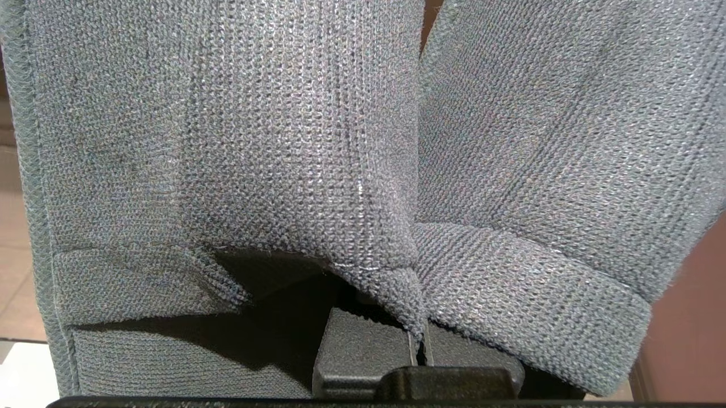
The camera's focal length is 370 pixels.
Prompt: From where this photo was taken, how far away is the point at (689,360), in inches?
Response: 23.8 in

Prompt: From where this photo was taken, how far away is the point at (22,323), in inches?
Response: 25.8 in

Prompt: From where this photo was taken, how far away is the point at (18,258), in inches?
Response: 28.4 in

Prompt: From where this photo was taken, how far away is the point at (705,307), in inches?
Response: 23.1 in

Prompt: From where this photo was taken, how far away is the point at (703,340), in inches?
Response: 23.0 in

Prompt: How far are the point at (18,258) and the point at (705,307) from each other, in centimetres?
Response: 125.1 cm

